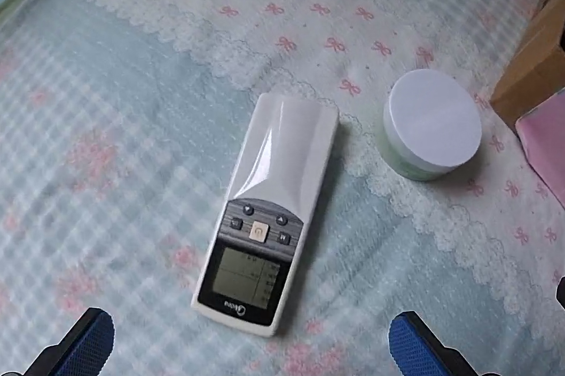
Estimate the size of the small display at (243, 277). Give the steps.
True span ≈ 3.6 cm
Opposite edges: (217, 269), (273, 287)
Apparent span = √((273 - 217)² + (287 - 269)²) = 59 px
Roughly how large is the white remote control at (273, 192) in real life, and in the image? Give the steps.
True span ≈ 15.5 cm
Opposite edges: (230, 326), (304, 99)
Apparent span = √((304 - 230)² + (326 - 99)²) = 239 px
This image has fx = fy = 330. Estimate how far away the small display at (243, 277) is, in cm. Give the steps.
Distance from the camera = focal length × true span / apparent span = 330 × 3.6 / 59 = 20.1 cm
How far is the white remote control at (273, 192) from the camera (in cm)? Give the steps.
Distance from the camera = focal length × true span / apparent span = 330 × 15.5 / 239 = 21.4 cm
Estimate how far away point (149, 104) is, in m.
0.237
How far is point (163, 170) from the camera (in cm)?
22.8
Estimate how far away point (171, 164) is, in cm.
22.9
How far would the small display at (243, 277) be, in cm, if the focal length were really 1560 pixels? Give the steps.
Distance from the camera = focal length × true span / apparent span = 1560 × 3.6 / 59 = 95.2 cm
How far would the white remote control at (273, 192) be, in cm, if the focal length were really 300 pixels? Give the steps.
Distance from the camera = focal length × true span / apparent span = 300 × 15.5 / 239 = 19.5 cm
